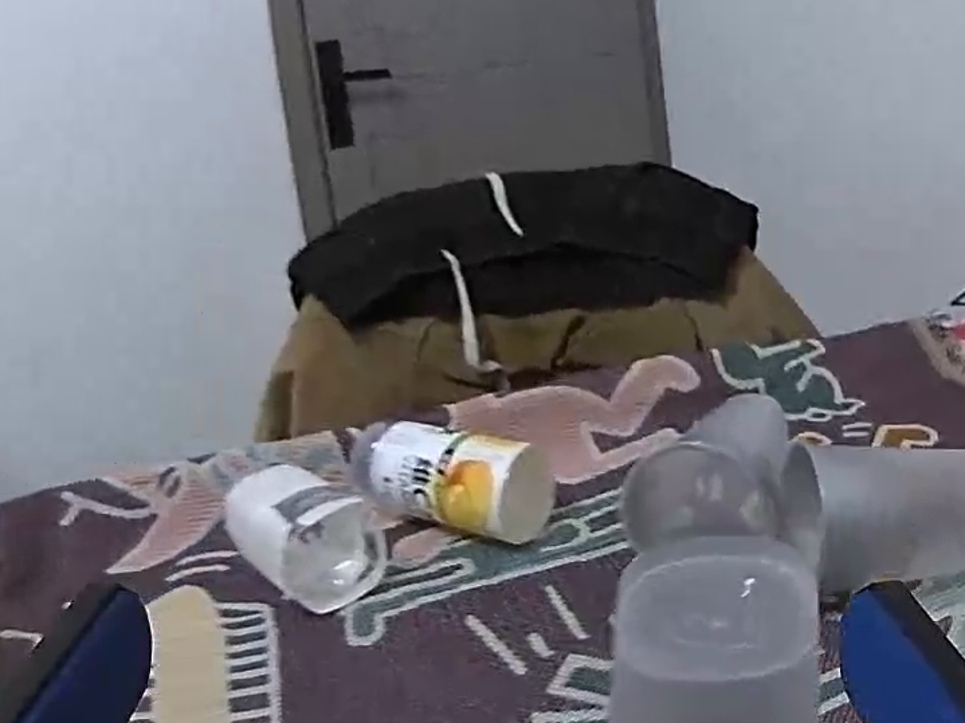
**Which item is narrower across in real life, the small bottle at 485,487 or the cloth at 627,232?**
The small bottle.

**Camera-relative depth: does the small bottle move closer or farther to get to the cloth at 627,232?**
Farther.

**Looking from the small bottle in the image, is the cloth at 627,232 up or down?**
Up.

